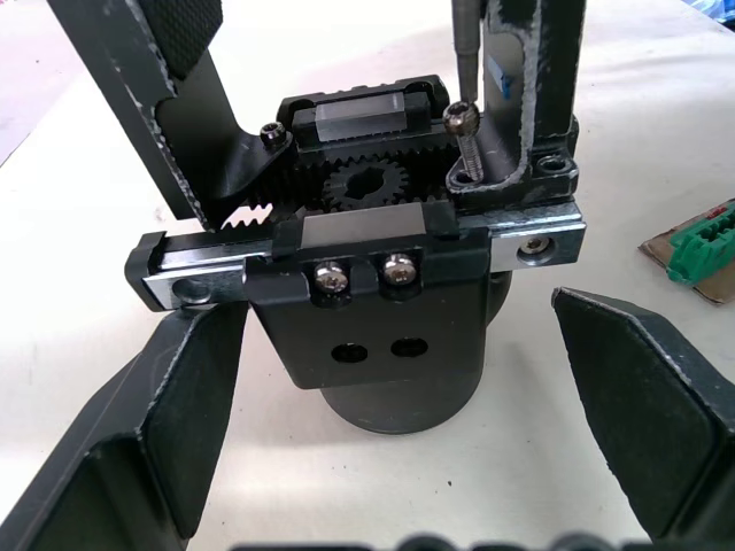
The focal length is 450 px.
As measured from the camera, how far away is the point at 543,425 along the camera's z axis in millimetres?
107

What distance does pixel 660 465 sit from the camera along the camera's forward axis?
2.61 inches

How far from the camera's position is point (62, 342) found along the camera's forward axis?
0.482ft

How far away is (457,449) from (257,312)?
6.2 centimetres

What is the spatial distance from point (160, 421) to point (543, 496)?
0.262 feet

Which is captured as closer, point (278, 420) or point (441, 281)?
point (441, 281)

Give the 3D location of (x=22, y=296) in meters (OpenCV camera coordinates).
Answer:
(-0.129, 0.007, 0.165)

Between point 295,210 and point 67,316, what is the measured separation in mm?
112

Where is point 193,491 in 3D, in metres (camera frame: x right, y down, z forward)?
(-0.027, 0.033, 0.070)

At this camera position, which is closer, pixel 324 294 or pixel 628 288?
pixel 324 294

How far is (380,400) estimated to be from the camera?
0.334 feet

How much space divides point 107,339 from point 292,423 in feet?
0.236

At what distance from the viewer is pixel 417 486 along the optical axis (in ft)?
0.338

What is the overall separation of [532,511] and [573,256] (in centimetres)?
5.8

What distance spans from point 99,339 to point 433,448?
0.111m

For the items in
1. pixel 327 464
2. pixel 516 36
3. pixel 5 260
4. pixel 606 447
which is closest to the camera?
pixel 516 36

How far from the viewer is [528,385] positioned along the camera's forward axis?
0.114 metres

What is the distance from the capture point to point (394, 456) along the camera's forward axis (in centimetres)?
10.9

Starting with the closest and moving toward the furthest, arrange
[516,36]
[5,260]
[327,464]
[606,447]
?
[516,36], [606,447], [327,464], [5,260]

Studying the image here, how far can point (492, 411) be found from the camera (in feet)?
0.367

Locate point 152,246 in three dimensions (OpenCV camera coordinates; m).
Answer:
(-0.038, -0.006, 0.078)

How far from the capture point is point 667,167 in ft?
0.513
